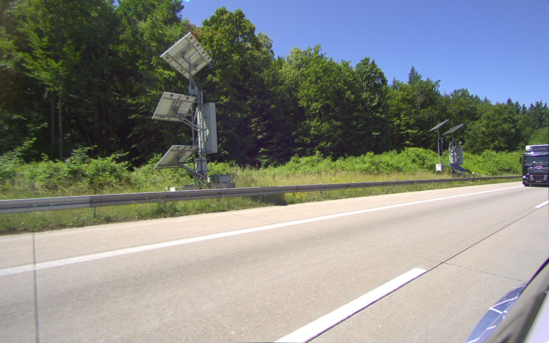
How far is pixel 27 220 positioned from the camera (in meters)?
6.97

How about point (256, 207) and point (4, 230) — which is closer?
point (4, 230)

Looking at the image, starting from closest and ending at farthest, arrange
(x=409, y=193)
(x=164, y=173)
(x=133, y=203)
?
(x=133, y=203)
(x=164, y=173)
(x=409, y=193)

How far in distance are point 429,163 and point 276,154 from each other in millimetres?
18677

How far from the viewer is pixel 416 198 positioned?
48.0 feet

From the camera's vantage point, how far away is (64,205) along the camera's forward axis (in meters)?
7.21

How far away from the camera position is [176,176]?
14.2 meters

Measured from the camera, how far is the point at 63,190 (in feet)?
35.2

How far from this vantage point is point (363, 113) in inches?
1766

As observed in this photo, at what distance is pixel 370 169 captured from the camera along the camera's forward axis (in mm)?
24681

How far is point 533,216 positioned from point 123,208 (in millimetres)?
13100

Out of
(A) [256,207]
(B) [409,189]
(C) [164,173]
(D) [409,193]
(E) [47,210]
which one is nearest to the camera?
(E) [47,210]

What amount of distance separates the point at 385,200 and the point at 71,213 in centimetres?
1210

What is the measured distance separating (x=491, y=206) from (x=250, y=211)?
9.64 meters

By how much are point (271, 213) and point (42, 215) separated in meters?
6.33

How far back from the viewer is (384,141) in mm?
44751

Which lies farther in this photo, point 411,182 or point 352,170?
point 352,170

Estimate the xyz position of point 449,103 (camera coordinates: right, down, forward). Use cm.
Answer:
(4449, -1554, 7049)

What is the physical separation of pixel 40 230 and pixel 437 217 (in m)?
10.8

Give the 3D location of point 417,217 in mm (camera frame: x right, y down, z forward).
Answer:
(4472, 1444, 8644)

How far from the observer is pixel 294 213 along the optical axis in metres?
9.52

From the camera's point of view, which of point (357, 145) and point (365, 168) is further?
point (357, 145)

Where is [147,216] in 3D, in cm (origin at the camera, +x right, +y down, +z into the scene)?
(-366, 137, 840)
